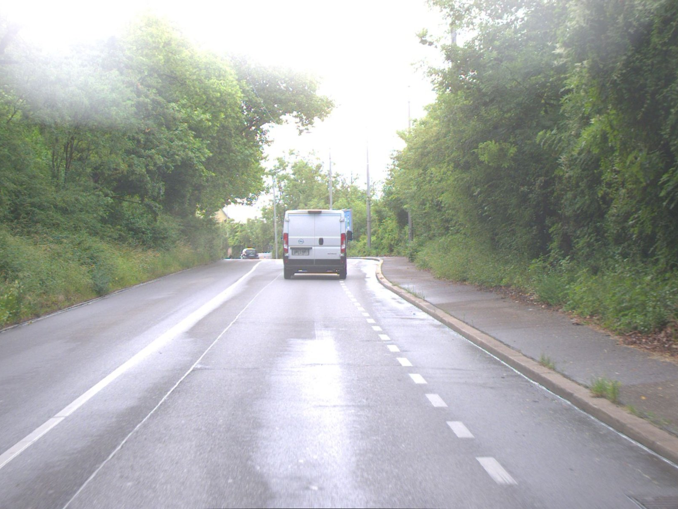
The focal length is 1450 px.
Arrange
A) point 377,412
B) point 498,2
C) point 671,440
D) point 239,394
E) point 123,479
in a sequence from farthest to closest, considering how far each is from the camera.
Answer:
point 498,2
point 239,394
point 377,412
point 671,440
point 123,479

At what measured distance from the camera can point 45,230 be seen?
39.8m

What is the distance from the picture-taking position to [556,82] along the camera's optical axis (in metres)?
26.4

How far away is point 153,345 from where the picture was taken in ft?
64.9

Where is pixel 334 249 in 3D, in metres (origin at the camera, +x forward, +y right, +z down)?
(45.67, -0.13, -0.16)

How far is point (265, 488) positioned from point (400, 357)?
925 centimetres

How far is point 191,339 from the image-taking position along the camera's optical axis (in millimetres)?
20206

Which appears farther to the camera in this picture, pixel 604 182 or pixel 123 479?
pixel 604 182

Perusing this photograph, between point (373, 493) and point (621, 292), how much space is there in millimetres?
13223

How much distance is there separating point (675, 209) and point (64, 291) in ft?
52.0

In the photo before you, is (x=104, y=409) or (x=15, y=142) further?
(x=15, y=142)

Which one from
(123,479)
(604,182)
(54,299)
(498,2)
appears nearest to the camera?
(123,479)

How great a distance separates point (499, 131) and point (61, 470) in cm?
1912

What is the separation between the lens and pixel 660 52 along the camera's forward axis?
18.0 metres

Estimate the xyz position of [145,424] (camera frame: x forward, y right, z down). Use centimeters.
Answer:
(1123, -149, 131)

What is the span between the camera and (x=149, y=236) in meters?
59.7

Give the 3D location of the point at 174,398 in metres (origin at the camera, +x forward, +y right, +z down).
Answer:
(12.81, -1.45, 1.27)

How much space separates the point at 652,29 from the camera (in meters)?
18.2

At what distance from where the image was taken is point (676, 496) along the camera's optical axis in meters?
8.28

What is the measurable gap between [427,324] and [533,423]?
12.4 metres

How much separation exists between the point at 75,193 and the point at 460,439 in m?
32.8

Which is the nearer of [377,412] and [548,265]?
[377,412]

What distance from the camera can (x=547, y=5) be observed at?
26163 mm
